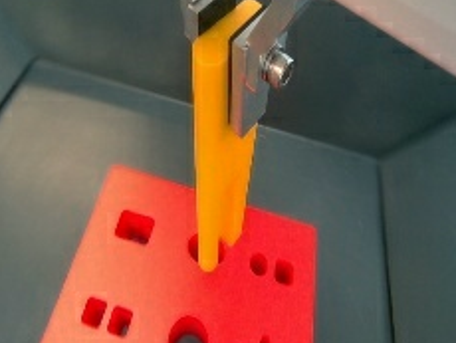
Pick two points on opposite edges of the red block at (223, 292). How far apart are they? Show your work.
True span ≈ 23.5 cm
Edge pixels: (62, 292), (314, 292)
Apparent span = 314 − 62 = 252 px
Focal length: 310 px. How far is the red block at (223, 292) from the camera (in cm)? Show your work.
Depth = focal length × true span ÷ apparent span = 310 × 23.5 ÷ 252 = 28.9 cm
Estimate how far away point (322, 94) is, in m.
0.41
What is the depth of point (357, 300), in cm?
34.7
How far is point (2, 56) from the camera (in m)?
0.44
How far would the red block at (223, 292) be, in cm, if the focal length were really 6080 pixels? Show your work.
Depth = focal length × true span ÷ apparent span = 6080 × 23.5 ÷ 252 = 567.0 cm
